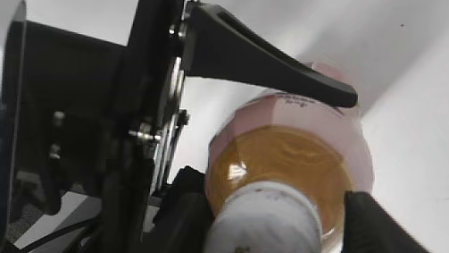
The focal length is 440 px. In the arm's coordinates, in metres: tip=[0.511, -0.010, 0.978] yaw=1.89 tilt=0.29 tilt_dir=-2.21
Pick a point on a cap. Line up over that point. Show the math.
Cap: at (260, 252)
Where the gripper would land: (276, 227)
Error right in the picture ≈ 0.000 m
Error up in the picture ≈ 0.004 m
Picture right, in the arm's axes = (cos(yaw), sin(yaw)) = (cos(1.89), sin(1.89)) = (-0.314, 0.949)
Picture up, in the arm's axes = (-sin(yaw), cos(yaw)) = (-0.949, -0.314)
Move = error right × picture right + error up × picture up = 0.000 × (-0.314, 0.949) + 0.004 × (-0.949, -0.314) = (-0.004, -0.001) m
Goal = tip + move = (0.511, -0.010) + (-0.004, -0.001) = (0.507, -0.011) m
Length of the move = √((-0.004)² + (-0.001)²) = 0.004 m
Lined up before moving (within 0.02 m)? 0.004 < 0.02, so yes
